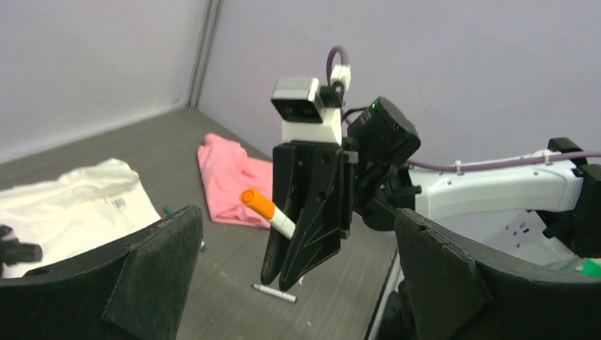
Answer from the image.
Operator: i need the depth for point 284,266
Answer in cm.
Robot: roughly 25.4cm
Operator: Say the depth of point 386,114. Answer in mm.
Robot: roughly 337mm
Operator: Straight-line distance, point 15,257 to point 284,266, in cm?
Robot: roughly 41.2cm
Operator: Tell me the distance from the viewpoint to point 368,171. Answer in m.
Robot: roughly 0.368m
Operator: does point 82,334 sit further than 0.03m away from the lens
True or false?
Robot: true
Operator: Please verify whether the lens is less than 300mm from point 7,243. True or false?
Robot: false
